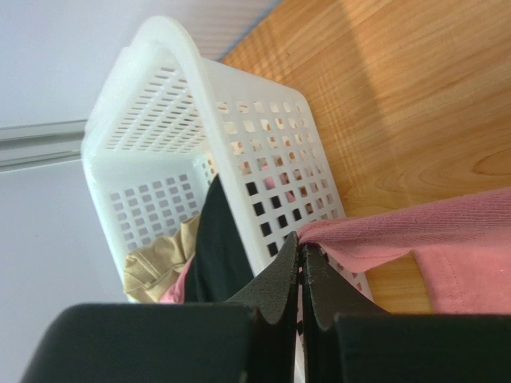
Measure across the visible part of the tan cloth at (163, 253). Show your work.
Actual size ≈ 10.2 cm
Edge pixels: (128, 295), (197, 215)
Size in pixels = √((197 - 128)² + (295 - 215)²) = 106 px
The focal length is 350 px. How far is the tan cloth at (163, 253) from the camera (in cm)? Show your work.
Depth = focal length × actual size / size in pixels = 350 × 10.2 / 106 = 33.7 cm
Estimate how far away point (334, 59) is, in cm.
22.3
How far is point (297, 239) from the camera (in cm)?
13.3
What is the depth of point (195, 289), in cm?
28.0
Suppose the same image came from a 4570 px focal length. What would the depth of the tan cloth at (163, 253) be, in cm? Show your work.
Depth = focal length × actual size / size in pixels = 4570 × 10.2 / 106 = 439.8 cm
